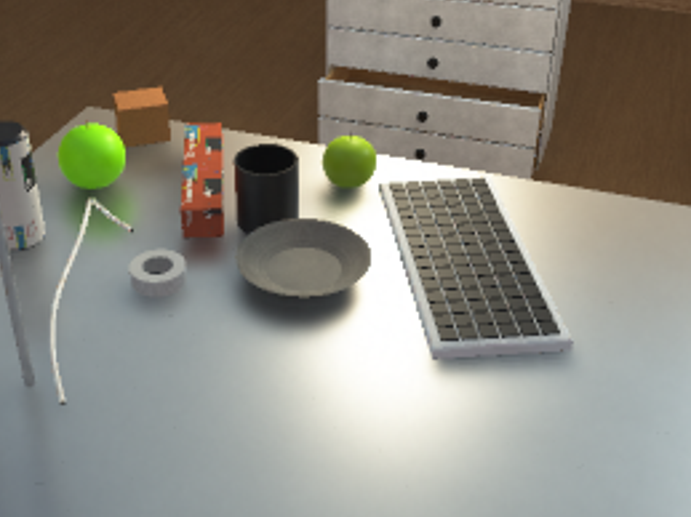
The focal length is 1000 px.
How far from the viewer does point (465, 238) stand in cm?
106.7

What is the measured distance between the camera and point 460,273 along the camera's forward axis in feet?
3.33

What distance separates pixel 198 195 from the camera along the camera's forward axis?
1.09 m

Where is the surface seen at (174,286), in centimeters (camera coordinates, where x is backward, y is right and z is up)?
(-100.0, -17.2, -2.8)

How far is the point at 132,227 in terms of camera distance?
3.587 ft

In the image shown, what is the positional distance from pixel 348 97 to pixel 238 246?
1.51 m

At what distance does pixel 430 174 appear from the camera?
120.9cm

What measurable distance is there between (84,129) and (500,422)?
586 mm

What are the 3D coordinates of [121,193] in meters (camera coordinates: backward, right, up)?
(-1.161, -0.264, 0.078)

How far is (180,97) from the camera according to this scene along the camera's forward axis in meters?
2.88

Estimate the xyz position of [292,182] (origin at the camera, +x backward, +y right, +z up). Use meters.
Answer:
(-1.068, -0.057, 0.082)

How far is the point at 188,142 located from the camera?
3.900 ft

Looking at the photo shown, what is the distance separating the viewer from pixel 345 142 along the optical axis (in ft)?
3.77

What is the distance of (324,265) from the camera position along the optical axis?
1044 millimetres
